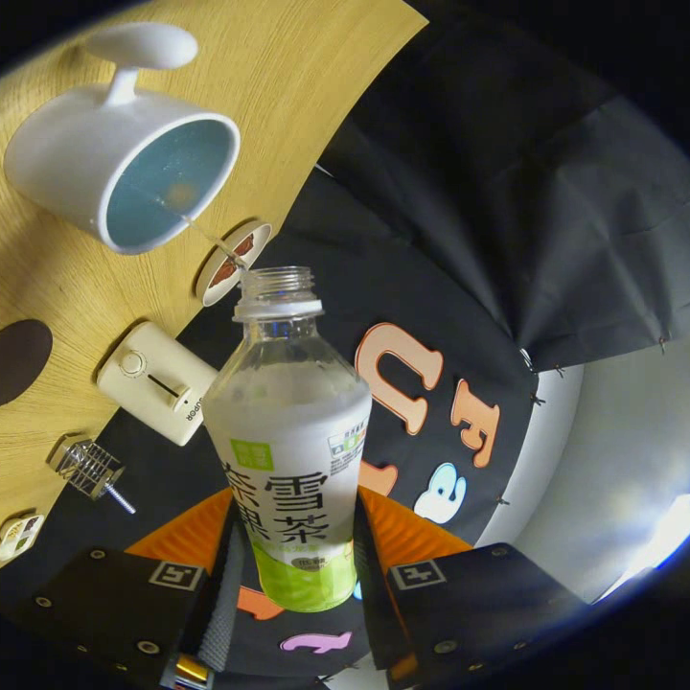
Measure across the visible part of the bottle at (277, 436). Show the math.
Real span ~ 4.9 cm
Opposite edges: (209, 431), (363, 444)
Span in pixels = sqrt((363 - 209)**2 + (444 - 431)**2) = 155 px
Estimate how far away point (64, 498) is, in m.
0.462
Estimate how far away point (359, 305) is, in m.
0.840
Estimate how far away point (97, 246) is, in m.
0.184
